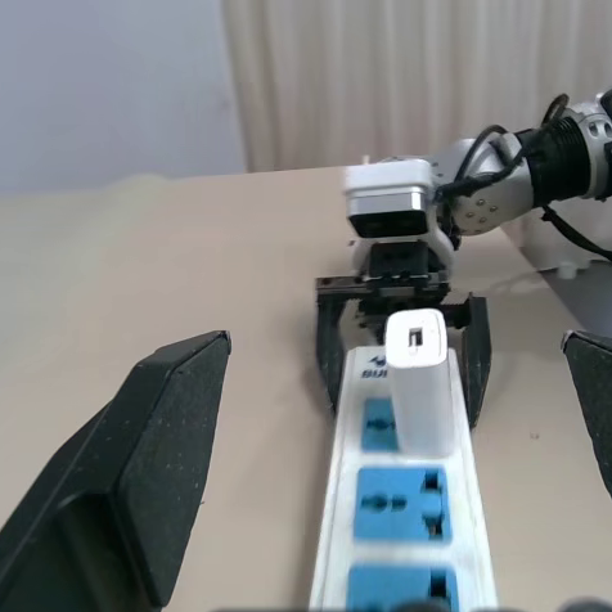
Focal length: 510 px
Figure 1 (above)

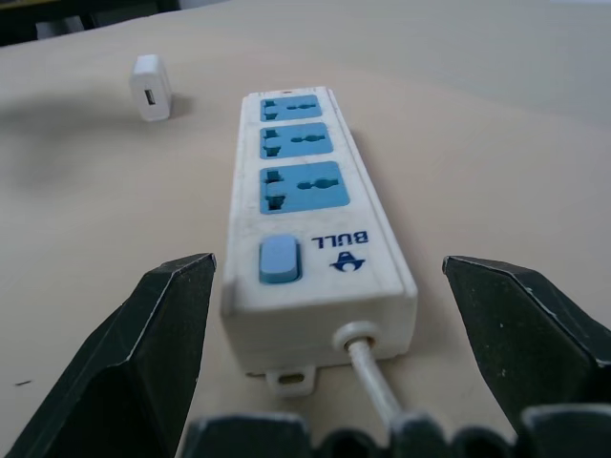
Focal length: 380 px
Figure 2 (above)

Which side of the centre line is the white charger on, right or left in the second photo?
Left
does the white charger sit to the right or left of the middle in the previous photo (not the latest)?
Right
